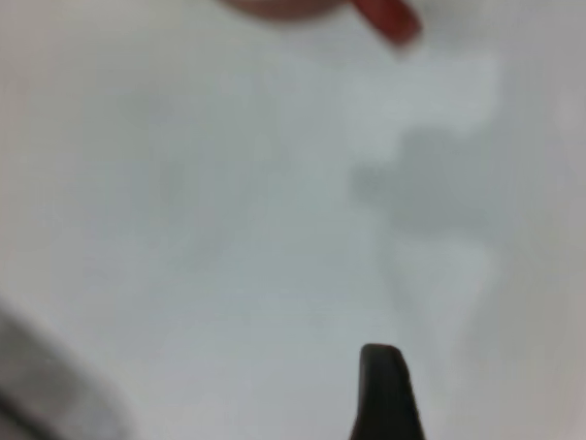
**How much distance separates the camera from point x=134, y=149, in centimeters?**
35.7

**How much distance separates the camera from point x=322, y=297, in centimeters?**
36.3

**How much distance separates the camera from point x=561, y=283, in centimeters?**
33.9

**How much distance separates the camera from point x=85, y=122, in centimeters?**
35.7

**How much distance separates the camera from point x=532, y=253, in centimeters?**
33.7

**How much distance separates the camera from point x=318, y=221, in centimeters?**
35.1

